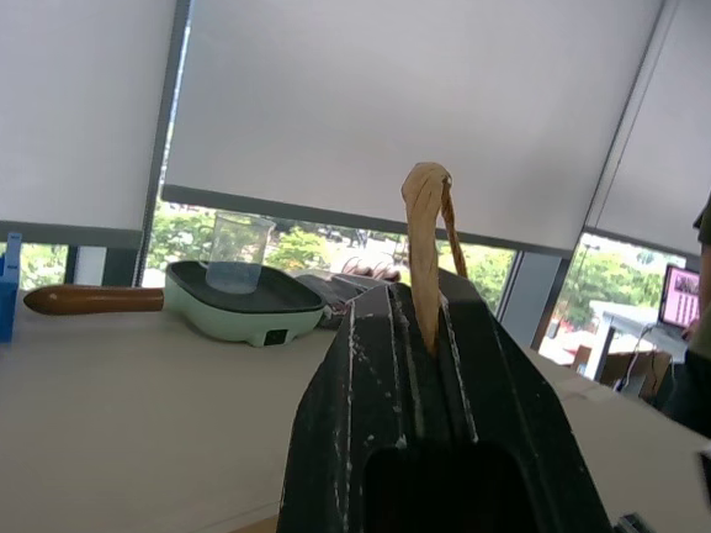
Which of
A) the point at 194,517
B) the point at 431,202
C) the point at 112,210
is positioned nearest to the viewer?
the point at 431,202

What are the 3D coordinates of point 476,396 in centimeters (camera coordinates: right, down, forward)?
(1.5, 1.6, 6.1)

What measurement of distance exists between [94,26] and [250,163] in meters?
0.309

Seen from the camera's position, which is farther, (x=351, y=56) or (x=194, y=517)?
(x=351, y=56)

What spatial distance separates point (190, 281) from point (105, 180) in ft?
0.804

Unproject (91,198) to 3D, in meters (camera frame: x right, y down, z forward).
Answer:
(-0.391, -0.102, 0.721)

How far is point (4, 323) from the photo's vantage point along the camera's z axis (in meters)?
0.436

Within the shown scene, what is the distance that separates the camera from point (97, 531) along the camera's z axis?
0.905ft

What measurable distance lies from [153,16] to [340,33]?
0.328m

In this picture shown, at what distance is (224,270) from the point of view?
0.635 m

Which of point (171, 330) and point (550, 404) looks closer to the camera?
point (550, 404)

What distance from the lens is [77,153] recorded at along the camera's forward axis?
0.689m

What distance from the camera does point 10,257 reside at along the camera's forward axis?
18.23 inches

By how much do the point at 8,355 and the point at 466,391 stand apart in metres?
0.492

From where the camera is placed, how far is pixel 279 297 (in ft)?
2.175

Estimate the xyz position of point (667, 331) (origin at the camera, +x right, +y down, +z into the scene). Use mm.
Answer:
(919, 191, 1404)

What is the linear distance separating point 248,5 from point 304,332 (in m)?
0.542

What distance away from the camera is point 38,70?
0.628m

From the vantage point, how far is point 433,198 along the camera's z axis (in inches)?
3.39

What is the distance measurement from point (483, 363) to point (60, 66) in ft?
2.494

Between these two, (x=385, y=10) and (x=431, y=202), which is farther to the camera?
(x=385, y=10)

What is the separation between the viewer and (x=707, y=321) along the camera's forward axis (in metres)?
0.966

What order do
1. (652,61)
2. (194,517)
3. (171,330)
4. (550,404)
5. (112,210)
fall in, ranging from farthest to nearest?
(652,61), (112,210), (171,330), (194,517), (550,404)
